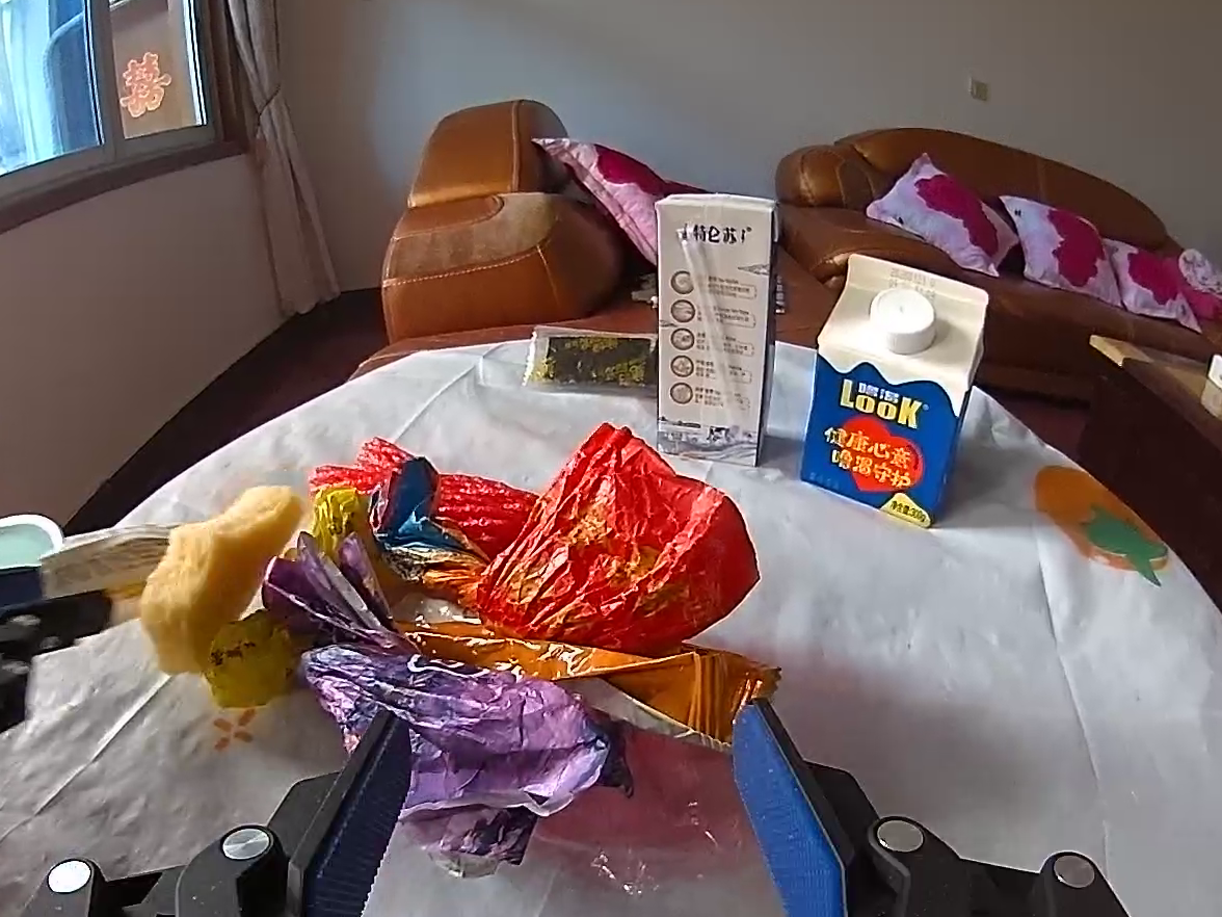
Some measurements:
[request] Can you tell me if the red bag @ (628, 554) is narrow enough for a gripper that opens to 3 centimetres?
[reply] No.
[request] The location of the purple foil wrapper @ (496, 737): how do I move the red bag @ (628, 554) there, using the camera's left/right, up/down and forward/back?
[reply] 3.2 centimetres left, 4.2 centimetres down and 2.1 centimetres back.
